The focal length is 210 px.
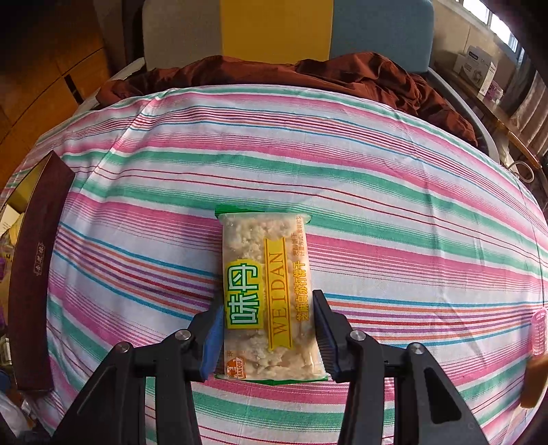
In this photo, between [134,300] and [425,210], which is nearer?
[134,300]

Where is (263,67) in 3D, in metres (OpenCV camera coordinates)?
(-0.009, -0.253, 0.234)

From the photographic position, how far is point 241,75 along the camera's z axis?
0.773ft

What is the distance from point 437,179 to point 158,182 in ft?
0.912

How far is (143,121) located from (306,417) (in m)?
0.354

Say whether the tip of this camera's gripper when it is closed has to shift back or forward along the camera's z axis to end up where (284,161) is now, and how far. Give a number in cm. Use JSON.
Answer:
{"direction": "forward", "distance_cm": 4.1}

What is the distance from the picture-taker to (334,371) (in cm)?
6.7

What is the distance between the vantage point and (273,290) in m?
0.107

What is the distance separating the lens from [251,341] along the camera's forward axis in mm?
99

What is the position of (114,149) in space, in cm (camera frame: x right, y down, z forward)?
(-19.3, -11.2, 19.2)

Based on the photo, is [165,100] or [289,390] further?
[165,100]

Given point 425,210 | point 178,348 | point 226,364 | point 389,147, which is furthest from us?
point 389,147

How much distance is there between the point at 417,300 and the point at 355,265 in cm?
5.8

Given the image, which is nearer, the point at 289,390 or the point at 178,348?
the point at 178,348

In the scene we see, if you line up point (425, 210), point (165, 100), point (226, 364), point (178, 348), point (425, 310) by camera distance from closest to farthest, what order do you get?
1. point (178, 348)
2. point (226, 364)
3. point (425, 310)
4. point (425, 210)
5. point (165, 100)

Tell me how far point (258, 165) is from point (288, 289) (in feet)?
0.357

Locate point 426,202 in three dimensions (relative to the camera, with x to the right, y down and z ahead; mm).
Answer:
(147, -34, 155)

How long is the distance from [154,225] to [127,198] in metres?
0.049

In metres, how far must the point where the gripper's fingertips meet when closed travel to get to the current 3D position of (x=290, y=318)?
0.029

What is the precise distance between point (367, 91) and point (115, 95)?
1.769 feet

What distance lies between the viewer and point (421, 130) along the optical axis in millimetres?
200

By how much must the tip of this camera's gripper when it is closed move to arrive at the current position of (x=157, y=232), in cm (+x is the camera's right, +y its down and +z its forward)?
(-8.6, -4.1, 1.4)

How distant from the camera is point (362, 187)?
16.0 centimetres

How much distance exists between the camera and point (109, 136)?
20.8 centimetres

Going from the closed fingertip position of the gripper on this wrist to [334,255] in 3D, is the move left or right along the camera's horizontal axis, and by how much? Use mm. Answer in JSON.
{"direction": "right", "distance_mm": 42}

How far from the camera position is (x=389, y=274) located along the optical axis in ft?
0.429

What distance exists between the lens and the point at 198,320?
8.8 cm
